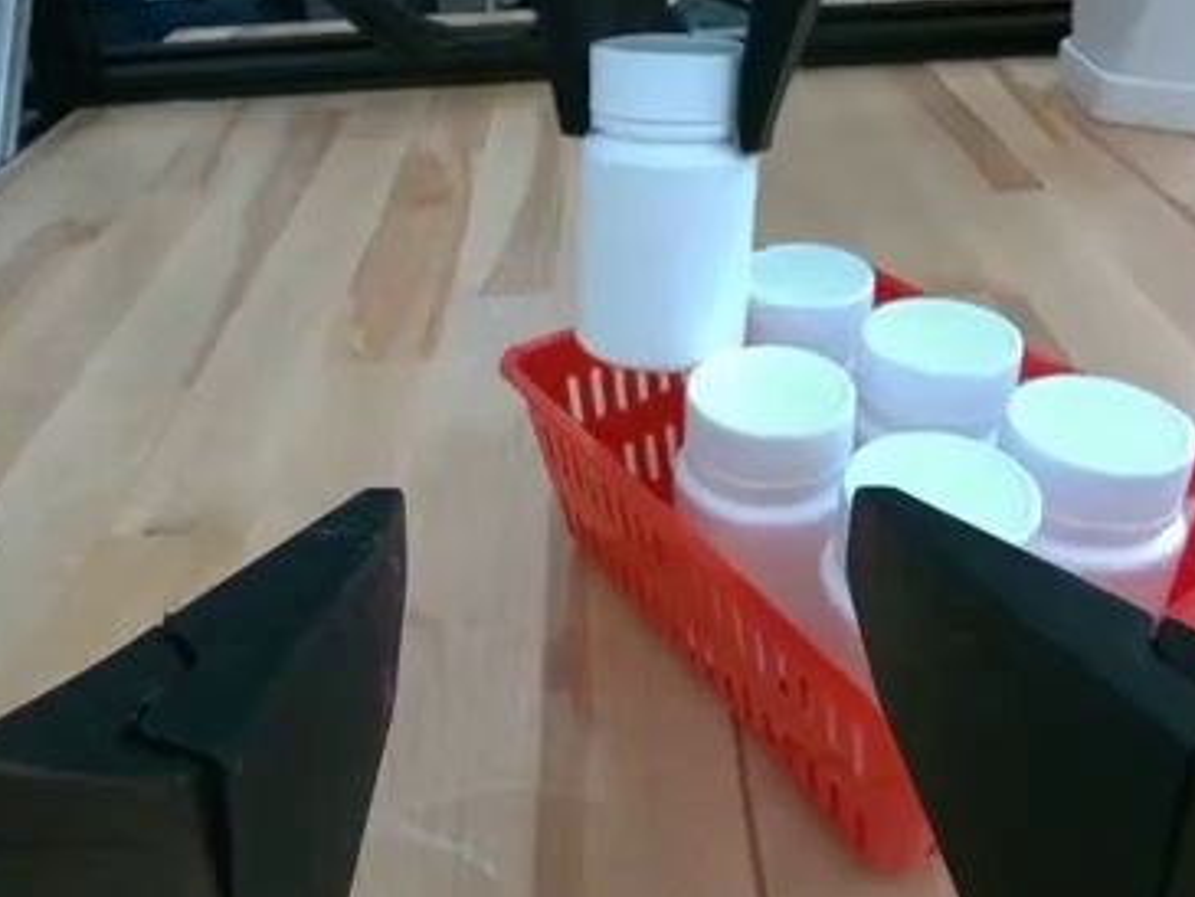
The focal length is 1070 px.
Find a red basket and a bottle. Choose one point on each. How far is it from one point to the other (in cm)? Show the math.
Red basket: pixel (735, 633), depth: about 21.9 cm
Bottle: pixel (669, 178), depth: about 22.6 cm
Gap in the image plane: about 9.5 cm
Depth gap = 22.6 - 21.9 = 0.7 cm
Total distance = sqrt(gap in the image plane^2 + depth gap^2) = sqrt(9.5^2 + 0.7^2) = 9.5 cm
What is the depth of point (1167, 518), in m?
0.200
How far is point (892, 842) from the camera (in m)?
0.198
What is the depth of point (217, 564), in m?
0.300
